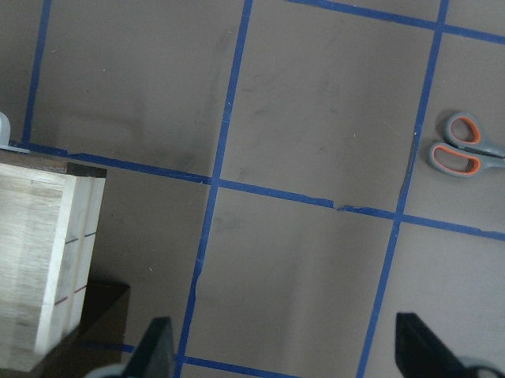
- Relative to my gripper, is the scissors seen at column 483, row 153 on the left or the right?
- Right.
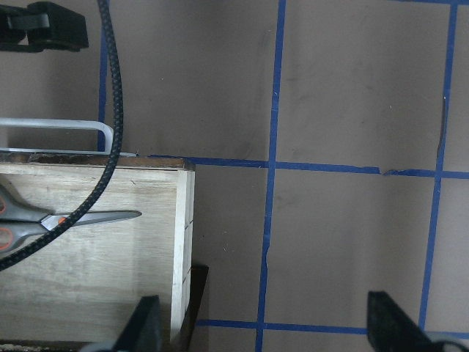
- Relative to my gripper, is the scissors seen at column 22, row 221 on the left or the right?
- Left.
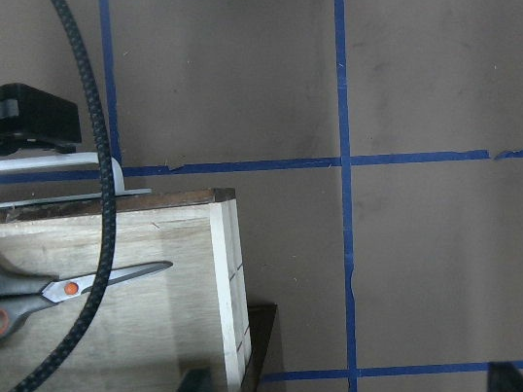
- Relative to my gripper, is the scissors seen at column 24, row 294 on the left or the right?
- Left.
